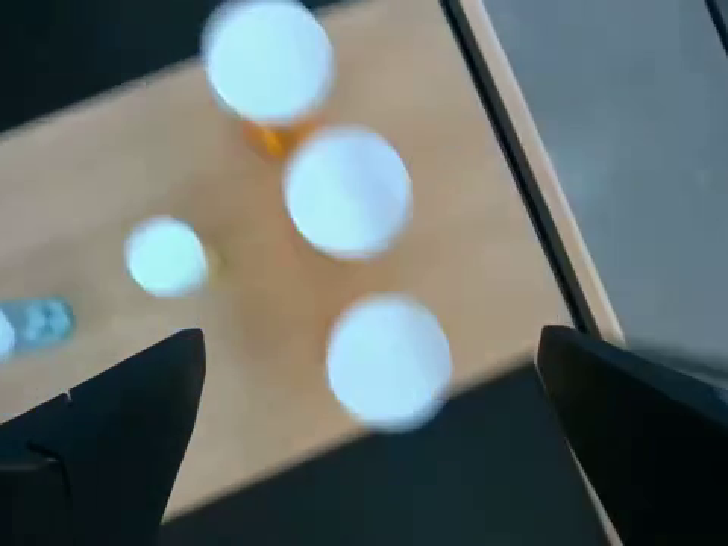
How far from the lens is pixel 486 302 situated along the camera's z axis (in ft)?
0.820

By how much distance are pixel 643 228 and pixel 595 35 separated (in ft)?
1.191

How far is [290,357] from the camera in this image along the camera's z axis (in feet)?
0.782

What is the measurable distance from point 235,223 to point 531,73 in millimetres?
827

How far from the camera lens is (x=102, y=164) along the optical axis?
23.8 cm

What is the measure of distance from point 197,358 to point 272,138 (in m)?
0.141

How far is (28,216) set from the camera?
0.232 metres

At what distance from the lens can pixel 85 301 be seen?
236 mm

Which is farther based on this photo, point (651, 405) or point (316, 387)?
point (316, 387)

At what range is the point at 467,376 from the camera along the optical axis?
0.248m

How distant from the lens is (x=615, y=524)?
90mm

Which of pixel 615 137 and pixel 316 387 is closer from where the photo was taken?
pixel 316 387

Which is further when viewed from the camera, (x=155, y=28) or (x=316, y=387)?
(x=155, y=28)

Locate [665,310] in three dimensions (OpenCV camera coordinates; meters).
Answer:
(0.547, 0.068, 0.925)

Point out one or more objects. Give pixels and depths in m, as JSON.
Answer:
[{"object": "white caps", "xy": [348, 188], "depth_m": 0.177}]

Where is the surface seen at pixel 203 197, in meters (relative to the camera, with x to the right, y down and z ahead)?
(-0.079, -0.037, 0.240)

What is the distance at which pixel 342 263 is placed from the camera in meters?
0.242

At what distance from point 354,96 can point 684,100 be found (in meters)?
0.943
